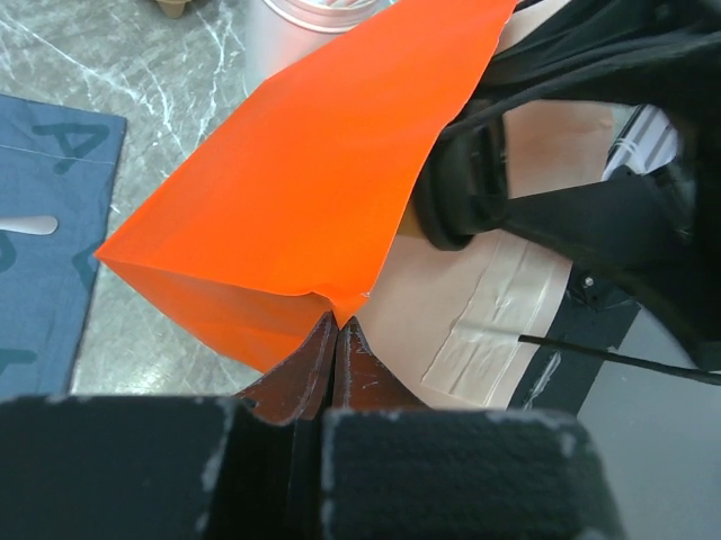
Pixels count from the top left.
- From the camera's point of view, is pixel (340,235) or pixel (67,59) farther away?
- pixel (67,59)
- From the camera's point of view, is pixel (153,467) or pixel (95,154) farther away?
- pixel (95,154)
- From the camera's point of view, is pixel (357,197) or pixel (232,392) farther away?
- pixel (232,392)
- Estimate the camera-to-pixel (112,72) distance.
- 41.4 centimeters
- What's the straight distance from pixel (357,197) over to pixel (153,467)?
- 13.9 centimeters
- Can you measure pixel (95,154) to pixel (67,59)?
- 10.4 centimeters
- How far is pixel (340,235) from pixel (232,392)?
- 26.5 centimeters
